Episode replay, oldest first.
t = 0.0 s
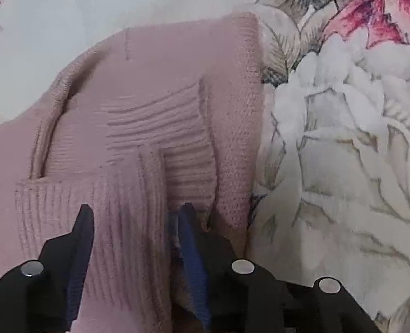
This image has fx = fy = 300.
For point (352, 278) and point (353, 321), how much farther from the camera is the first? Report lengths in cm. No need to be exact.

Just about 4 centimetres.

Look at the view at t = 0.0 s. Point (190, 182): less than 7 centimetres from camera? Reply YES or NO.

NO.

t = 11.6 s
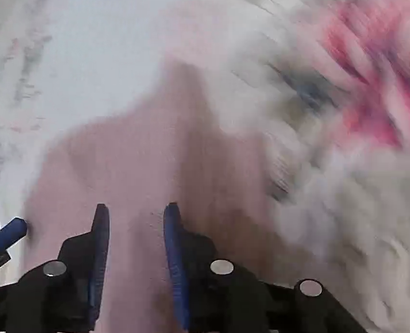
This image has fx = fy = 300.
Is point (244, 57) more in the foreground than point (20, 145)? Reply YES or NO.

YES.

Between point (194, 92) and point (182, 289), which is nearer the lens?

It looks like point (182, 289) is nearer.

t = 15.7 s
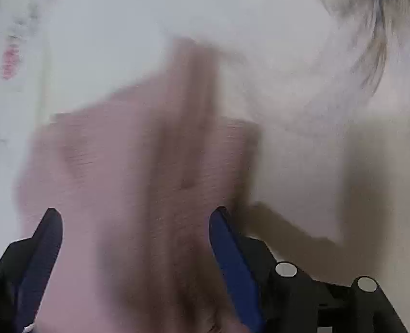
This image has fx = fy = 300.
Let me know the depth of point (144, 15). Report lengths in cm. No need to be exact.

It's about 24 centimetres away.

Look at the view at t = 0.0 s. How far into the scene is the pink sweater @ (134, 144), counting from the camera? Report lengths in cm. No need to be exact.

That's 16 centimetres.

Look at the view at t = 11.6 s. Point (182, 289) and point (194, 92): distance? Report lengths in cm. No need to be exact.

Roughly 15 centimetres.

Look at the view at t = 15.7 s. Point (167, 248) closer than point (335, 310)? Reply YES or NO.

NO.

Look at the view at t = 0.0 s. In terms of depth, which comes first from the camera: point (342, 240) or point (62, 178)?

Point (342, 240) is closer.

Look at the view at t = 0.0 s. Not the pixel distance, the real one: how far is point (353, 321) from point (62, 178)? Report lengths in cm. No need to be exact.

It comes to 18 centimetres.

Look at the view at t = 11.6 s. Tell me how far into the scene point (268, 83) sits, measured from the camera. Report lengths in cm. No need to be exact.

I'd say 17 centimetres.

